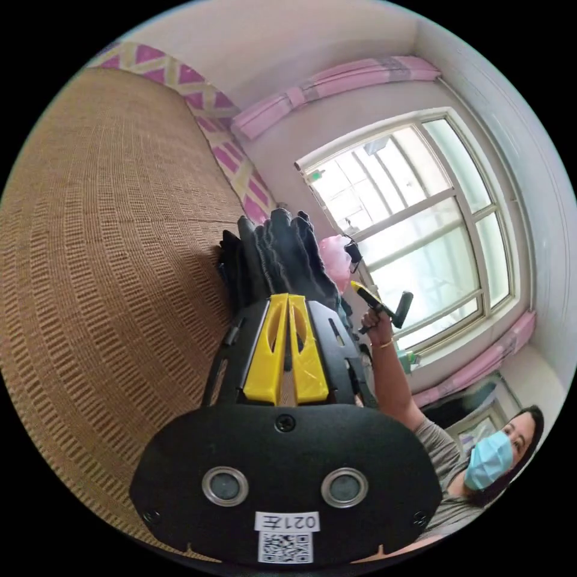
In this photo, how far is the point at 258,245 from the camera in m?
0.433
